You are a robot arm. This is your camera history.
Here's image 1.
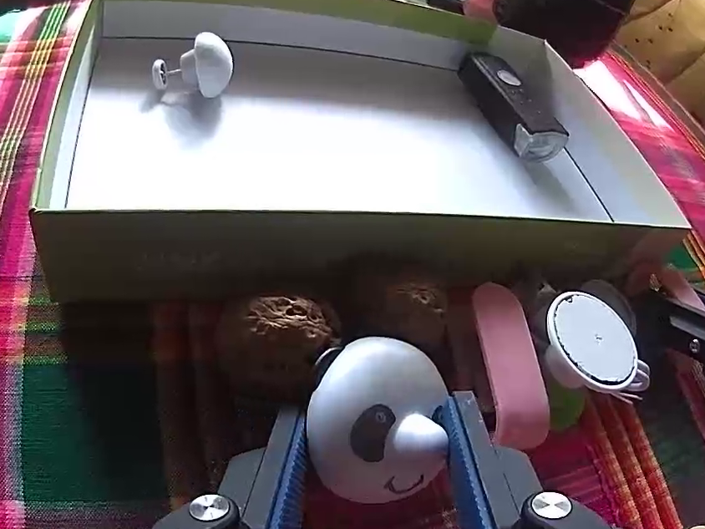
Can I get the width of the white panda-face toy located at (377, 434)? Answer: 2.9 cm
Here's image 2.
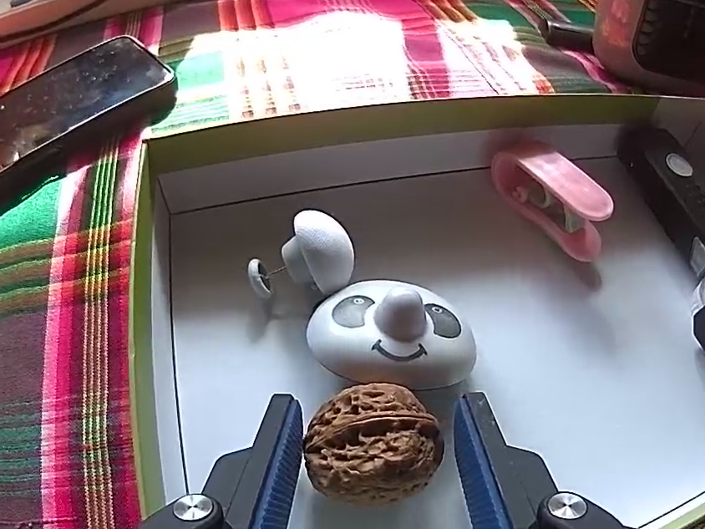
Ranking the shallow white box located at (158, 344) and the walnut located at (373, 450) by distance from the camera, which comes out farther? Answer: The shallow white box
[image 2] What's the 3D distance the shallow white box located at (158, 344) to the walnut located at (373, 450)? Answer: 6.6 cm
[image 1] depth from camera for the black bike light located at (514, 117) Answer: 22.8 cm
